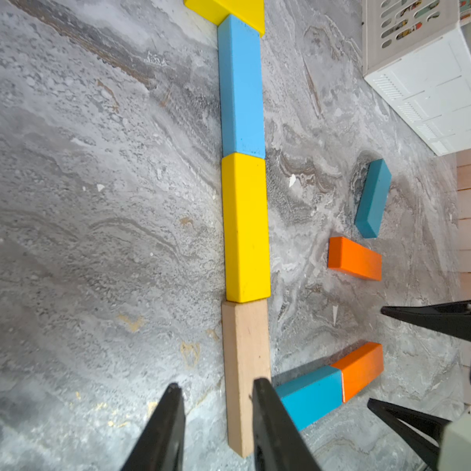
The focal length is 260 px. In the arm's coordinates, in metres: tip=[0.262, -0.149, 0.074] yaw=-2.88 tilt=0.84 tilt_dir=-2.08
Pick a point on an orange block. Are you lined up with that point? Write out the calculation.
Orange block: pixel (360, 367)
Going straight down, the gripper lands at: (150, 350)
Offset right in the image ≈ 0.212 m
Offset up in the image ≈ -0.050 m
Image right, in the arm's axes = (cos(yaw), sin(yaw)) = (cos(-2.88), sin(-2.88)) = (-0.966, -0.259)
Image up, in the arm's axes = (-sin(yaw), cos(yaw)) = (0.259, -0.966)
Move = offset right * image right + offset up * image up = 0.212 * (-0.966, -0.259) + (-0.050) * (0.259, -0.966) = (-0.218, -0.007) m
Goal = tip + move = (0.262, -0.149) + (-0.218, -0.007) = (0.044, -0.156) m
Distance to move = sqrt((-0.218)^2 + (-0.007)^2) = 0.218 m
Lined up (within 0.02 m)? 0.218 >= 0.02, so no
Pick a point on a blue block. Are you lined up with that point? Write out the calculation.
Blue block: pixel (242, 106)
Going straight down, the gripper lands at: (150, 350)
Offset right in the image ≈ 0.052 m
Offset up in the image ≈ 0.139 m
Image right, in the arm's axes = (cos(yaw), sin(yaw)) = (cos(-2.88), sin(-2.88)) = (-0.966, -0.259)
Image up, in the arm's axes = (-sin(yaw), cos(yaw)) = (0.259, -0.966)
Move = offset right * image right + offset up * image up = 0.052 * (-0.966, -0.259) + 0.139 * (0.259, -0.966) = (-0.014, -0.148) m
Goal = tip + move = (0.262, -0.149) + (-0.014, -0.148) = (0.248, -0.297) m
Distance to move = sqrt((-0.014)^2 + (-0.148)^2) = 0.149 m
Lined up (within 0.02 m)? 0.149 >= 0.02, so no
